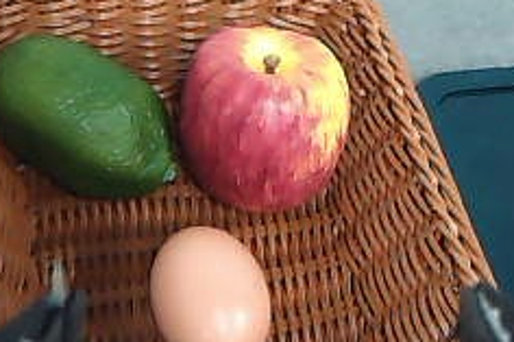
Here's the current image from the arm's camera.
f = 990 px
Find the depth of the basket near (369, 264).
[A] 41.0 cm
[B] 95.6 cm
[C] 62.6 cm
[A]
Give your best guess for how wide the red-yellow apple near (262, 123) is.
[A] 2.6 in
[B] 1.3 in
[A]
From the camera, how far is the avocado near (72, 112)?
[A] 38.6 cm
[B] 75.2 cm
[A]
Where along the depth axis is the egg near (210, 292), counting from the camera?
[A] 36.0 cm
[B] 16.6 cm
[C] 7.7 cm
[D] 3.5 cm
[A]
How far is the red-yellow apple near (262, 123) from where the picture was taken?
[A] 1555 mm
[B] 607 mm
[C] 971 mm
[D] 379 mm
[D]
